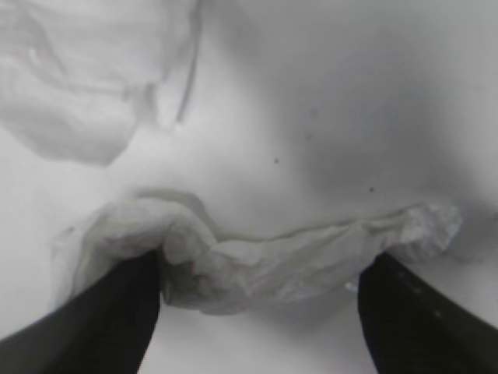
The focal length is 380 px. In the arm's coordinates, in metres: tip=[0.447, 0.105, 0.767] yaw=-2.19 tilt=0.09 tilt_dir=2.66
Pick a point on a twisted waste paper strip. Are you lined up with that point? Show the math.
Twisted waste paper strip: pixel (295, 254)
Spot straight below the gripper: (258, 279)
Error right in the picture ≈ 0.011 m
Error up in the picture ≈ 0.012 m
Picture right, in the arm's axes = (cos(yaw), sin(yaw)) = (cos(-2.19), sin(-2.19)) = (-0.580, -0.814)
Picture up, in the arm's axes = (-sin(yaw), cos(yaw)) = (0.814, -0.580)
Move = error right * picture right + error up * picture up = 0.011 * (-0.580, -0.814) + 0.012 * (0.814, -0.580) = (0.003, -0.016) m
New position = tip + move = (0.447, 0.105) + (0.003, -0.016) = (0.450, 0.089) m
Distance to move = sqrt(0.003^2 + (-0.016)^2) = 0.016 m
Lined up (within 0.02 m)? 0.016 < 0.02, so yes
